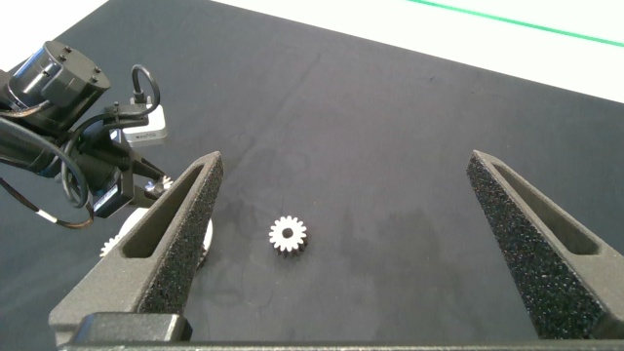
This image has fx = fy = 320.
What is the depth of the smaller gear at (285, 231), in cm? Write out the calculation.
Actual size ≈ 5.5 cm
Edge pixels: (278, 220), (300, 253)
Size in pixels = √((300 - 278)² + (253 - 220)²) = 40 px
Distance = focal length · actual size / size in pixels = 320 · 5.5 / 40 = 44.0 cm
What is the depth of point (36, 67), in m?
0.28
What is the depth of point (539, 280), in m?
0.08
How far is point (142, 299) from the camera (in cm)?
6.8
